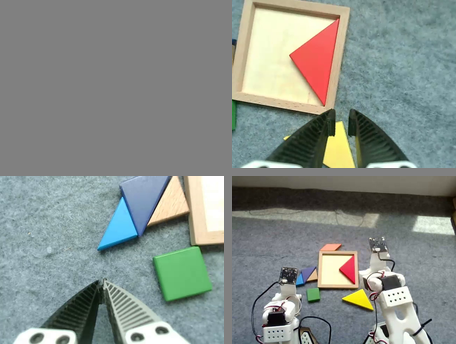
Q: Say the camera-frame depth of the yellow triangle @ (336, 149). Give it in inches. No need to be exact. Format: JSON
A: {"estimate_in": 7}
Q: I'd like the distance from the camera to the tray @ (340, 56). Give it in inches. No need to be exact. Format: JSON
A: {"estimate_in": 7}
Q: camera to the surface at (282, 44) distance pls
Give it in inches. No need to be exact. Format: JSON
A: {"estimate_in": 8}
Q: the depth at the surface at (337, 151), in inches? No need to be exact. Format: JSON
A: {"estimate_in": 7}
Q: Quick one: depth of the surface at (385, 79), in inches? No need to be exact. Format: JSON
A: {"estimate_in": 7}
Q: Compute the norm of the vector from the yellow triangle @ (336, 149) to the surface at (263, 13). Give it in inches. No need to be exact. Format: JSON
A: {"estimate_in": 7}
